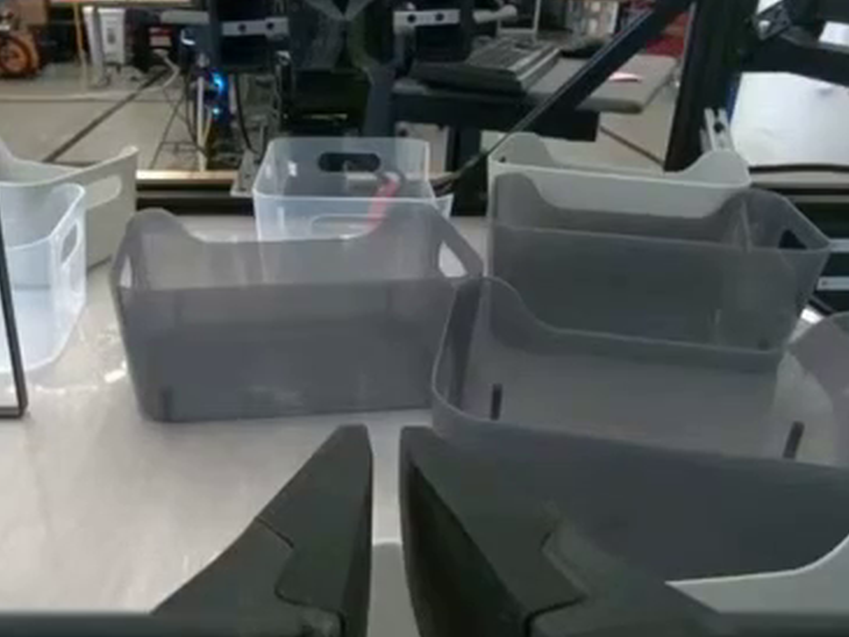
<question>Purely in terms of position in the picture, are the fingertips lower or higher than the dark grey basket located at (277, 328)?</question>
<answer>In the picture, the fingertips appear lower than the dark grey basket located at (277, 328).</answer>
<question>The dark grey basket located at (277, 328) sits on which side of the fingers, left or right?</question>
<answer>I'd say left.</answer>
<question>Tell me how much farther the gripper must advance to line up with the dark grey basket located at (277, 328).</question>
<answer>Looks like 31.2 centimeters.</answer>
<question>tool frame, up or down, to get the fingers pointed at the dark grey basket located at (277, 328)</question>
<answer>Move the gripper down.</answer>
